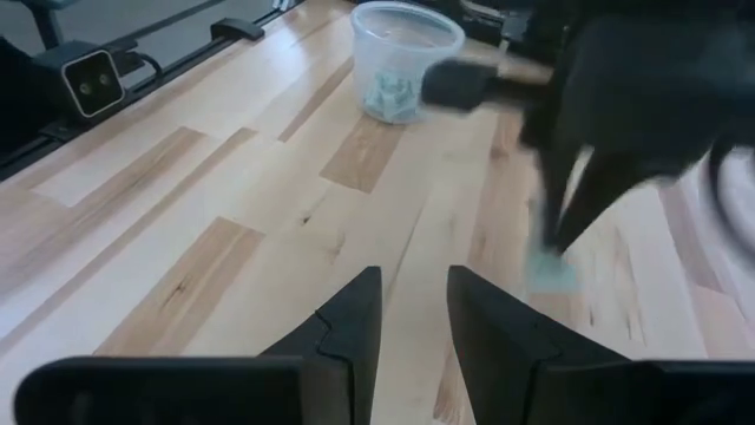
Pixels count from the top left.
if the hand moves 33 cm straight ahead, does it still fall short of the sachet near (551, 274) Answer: no
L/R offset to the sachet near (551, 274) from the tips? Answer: right 11.9 cm
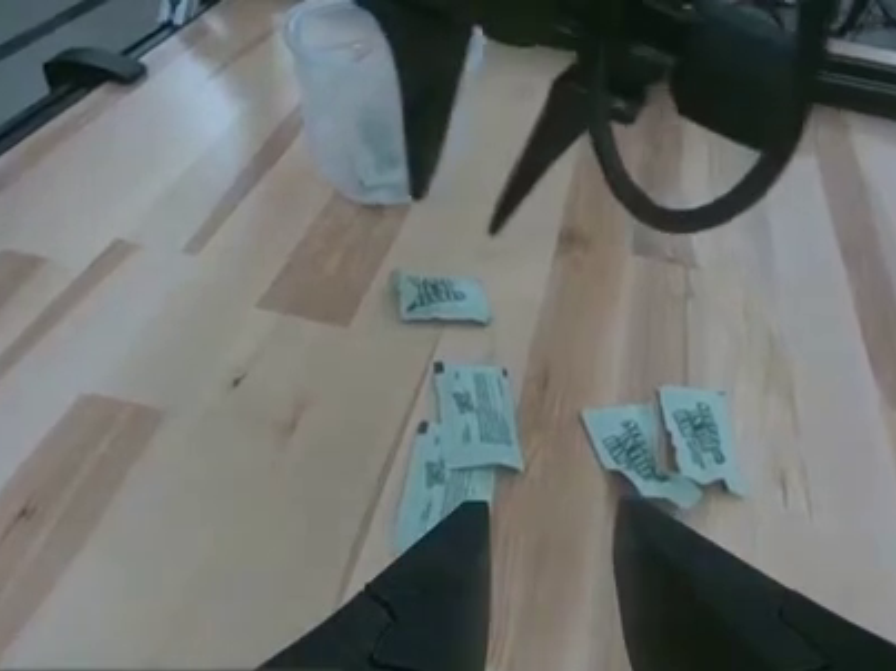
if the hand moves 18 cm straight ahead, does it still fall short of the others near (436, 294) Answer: yes
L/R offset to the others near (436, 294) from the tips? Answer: left 3.6 cm
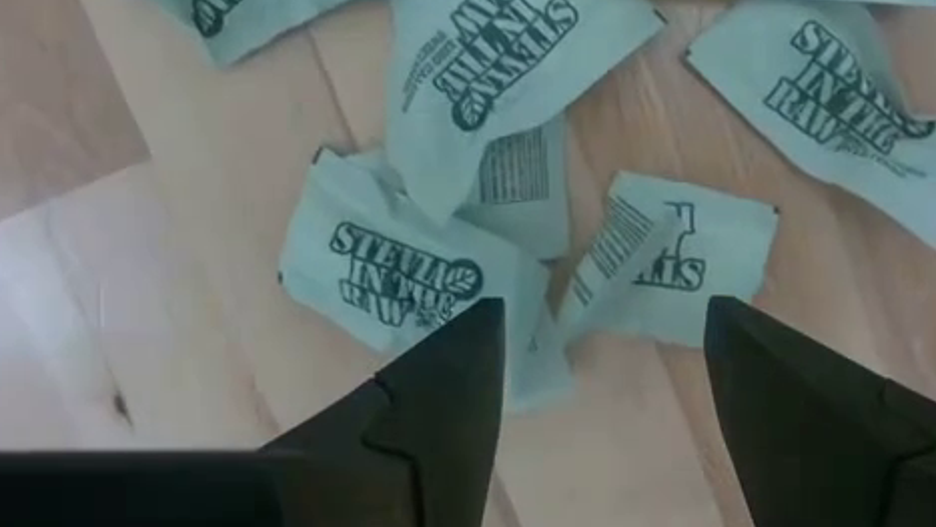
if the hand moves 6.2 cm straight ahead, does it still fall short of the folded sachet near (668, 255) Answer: no
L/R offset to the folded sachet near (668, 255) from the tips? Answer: right 1.5 cm
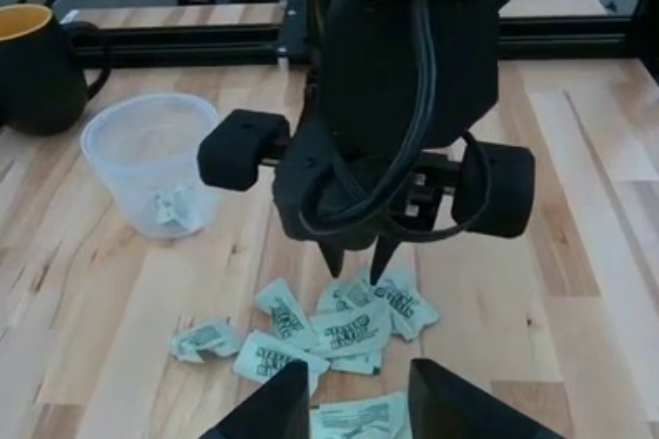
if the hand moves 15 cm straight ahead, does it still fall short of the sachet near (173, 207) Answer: yes
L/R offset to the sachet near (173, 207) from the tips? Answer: left 12.3 cm
